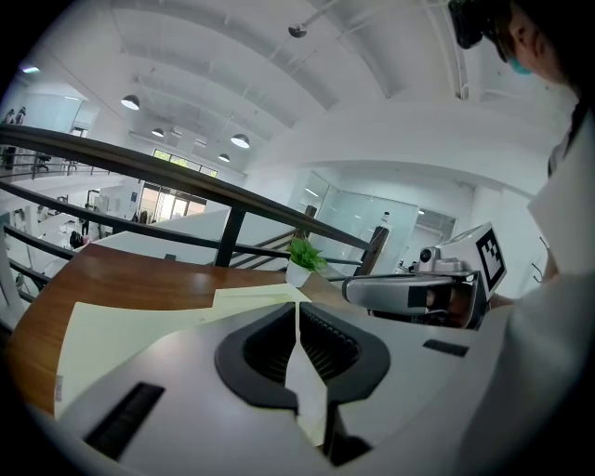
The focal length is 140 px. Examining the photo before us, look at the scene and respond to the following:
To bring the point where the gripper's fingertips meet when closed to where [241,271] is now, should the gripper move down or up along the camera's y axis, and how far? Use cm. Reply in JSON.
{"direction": "down", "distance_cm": 7.8}

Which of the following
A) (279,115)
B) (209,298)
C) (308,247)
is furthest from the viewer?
(279,115)

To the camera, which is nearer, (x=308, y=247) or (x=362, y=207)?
(x=308, y=247)

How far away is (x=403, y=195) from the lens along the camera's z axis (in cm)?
290.0

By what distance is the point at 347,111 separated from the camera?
2249 mm

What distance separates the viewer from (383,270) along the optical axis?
3036mm

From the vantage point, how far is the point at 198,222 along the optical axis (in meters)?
1.49

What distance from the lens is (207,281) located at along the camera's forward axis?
35.7 cm

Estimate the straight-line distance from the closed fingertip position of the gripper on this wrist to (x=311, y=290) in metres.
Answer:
0.49

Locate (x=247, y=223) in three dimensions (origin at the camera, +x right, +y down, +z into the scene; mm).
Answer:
(-753, -195, 2121)

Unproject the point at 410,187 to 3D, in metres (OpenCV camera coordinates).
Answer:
(2.558, -1.093, 2.545)

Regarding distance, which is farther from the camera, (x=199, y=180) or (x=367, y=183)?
(x=367, y=183)

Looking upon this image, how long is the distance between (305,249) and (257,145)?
228.14 inches

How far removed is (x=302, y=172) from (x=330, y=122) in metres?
1.36

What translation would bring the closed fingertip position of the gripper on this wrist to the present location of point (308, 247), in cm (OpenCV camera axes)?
(3.8, -0.9, 41.8)

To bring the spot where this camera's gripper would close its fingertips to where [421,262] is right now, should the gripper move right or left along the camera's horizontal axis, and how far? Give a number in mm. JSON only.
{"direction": "right", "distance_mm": 152}

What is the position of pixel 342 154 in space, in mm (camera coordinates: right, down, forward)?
(831, -1456, 2244)

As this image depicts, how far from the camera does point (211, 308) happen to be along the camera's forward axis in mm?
272

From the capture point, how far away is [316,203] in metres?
4.22

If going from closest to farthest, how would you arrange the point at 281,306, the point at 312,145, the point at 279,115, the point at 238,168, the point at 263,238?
1. the point at 281,306
2. the point at 263,238
3. the point at 312,145
4. the point at 279,115
5. the point at 238,168

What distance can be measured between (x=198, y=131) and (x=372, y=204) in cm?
647.1

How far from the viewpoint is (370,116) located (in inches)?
73.26

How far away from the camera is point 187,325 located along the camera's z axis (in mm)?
200

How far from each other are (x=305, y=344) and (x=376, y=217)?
4002 millimetres

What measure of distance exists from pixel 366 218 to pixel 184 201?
5.90m

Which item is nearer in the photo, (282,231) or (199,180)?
(199,180)

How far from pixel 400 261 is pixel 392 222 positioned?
97.4 centimetres
